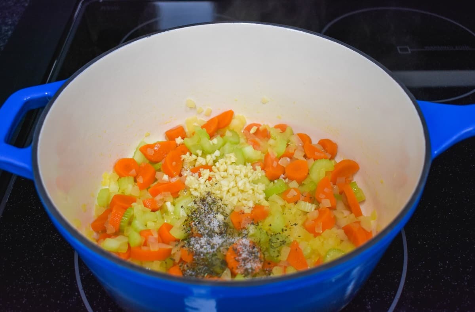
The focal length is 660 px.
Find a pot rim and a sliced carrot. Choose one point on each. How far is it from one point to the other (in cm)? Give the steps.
Pot rim: at (231, 283), depth ~ 38.4 cm
Sliced carrot: at (149, 253), depth ~ 49.9 cm
Difference in the image plane ~ 6.3 cm
Depth difference = 49.9 - 38.4 = 11.5 cm
Distance = sqrt(difference in the image plane**2 + depth difference**2) = sqrt(6.3**2 + 11.5**2) = 13.1 cm
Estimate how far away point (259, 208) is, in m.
0.525
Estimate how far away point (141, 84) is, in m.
0.566
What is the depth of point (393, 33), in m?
0.676
